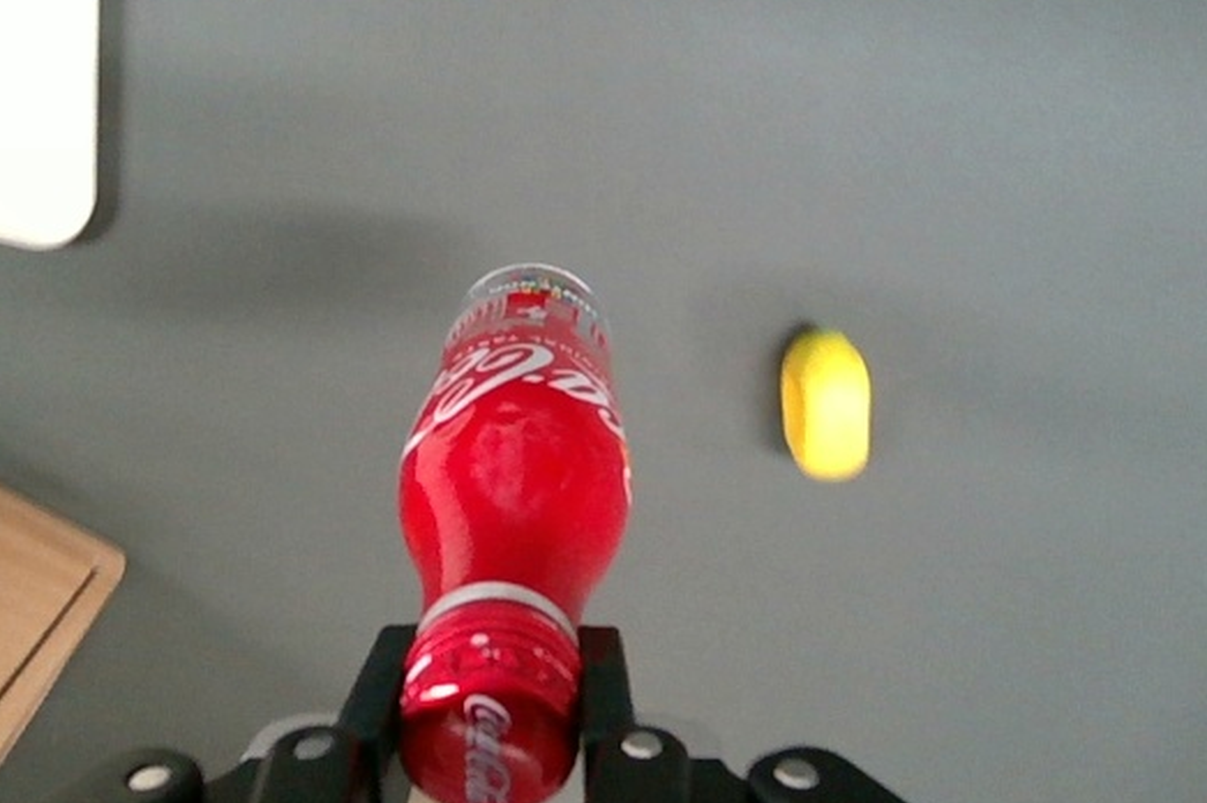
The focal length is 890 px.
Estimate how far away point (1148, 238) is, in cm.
47.7
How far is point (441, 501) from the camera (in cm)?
16.8
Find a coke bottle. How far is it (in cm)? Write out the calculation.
Position in the image: (513, 471)
Edges: (405, 541), (619, 541)
Apparent size = 619 − 405 = 214 px
Actual size ≈ 4.2 cm
Distance = focal length × actual size / apparent size = 890 × 4.2 / 214 = 17.5 cm
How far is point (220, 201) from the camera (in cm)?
47.0
